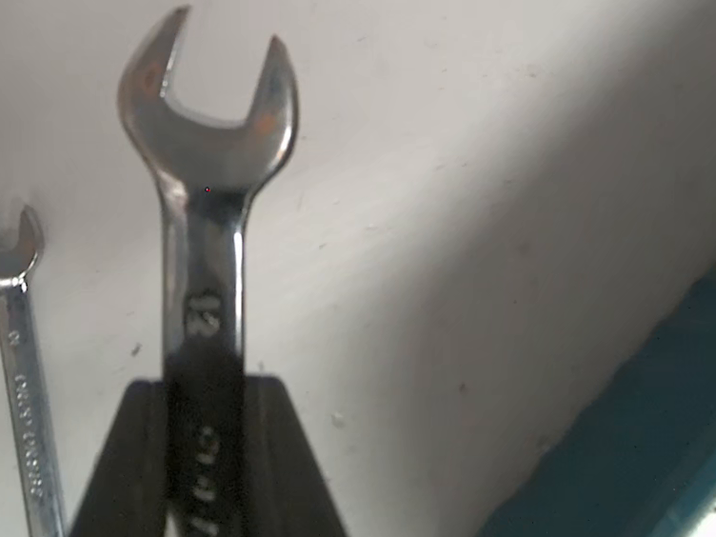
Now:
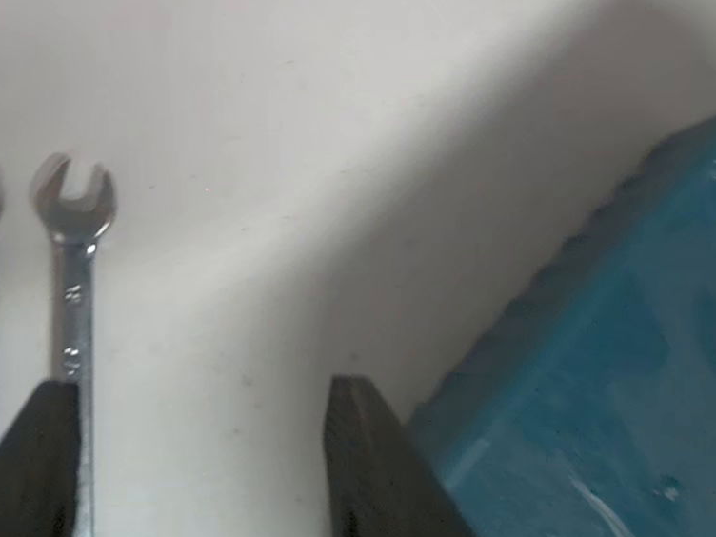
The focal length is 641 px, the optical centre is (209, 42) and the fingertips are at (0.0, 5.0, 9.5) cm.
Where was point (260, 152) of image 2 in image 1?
[334, 153]
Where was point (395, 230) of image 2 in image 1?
[507, 237]
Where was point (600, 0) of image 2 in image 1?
out of view
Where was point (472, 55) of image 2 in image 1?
[593, 8]
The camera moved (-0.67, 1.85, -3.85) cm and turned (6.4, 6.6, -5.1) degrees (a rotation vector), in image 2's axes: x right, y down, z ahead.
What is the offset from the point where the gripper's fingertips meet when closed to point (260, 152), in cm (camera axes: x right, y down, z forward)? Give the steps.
Same point in image 1: (334, 153)
Lens distortion: small
Corrected for the turn = (334, 153) rotated by (-6.4, -6.6, 5.1) degrees = (247, 234)
Shift in y = 234 - 152 = 82 px
Pixels from centre = 234 - 42 = 192 px
Depth = (focal length × move down - pixels from centre × move ahead) / shift = (641 × 1.85 - 192 × (-3.85)) / 82 = (1185.85 - (-739.2)) / 82 = 1925.05 / 82 = 23.5 cm
Right of the camera ≈ 1.9 cm
Down from the camera ≈ 3.8 cm
From the fingertips = (right, down, depth) - fingertips = (1.9, 3.8, 23.5) - (0.0, 5.0, 9.5) = (1.9, -1.2, 14.0) cm
Between the fingers? no
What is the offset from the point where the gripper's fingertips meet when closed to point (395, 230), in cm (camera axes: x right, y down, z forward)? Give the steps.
Same point in image 1: (507, 237)
Lens distortion: small
Corrected for the turn = (507, 237) rotated by (-6.4, -6.6, 5.1) degrees = (411, 330)
Shift in y = 330 - 230 = 100 px
Pixels from centre = 330 - 42 = 288 px
Depth = (focal length × move down - pixels from centre × move ahead) / shift = (641 × 1.85 - 288 × (-3.85)) / 100 = (1185.85 - (-1108.8)) / 100 = 2294.65 / 100 = 22.9 cm
Right of the camera ≈ 6.7 cm
Down from the camera ≈ 6.3 cm
From the fingertips = (right, down, depth) - fingertips = (6.7, 6.3, 22.9) - (0.0, 5.0, 9.5) = (6.7, 1.3, 13.4) cm
Between the fingers? no
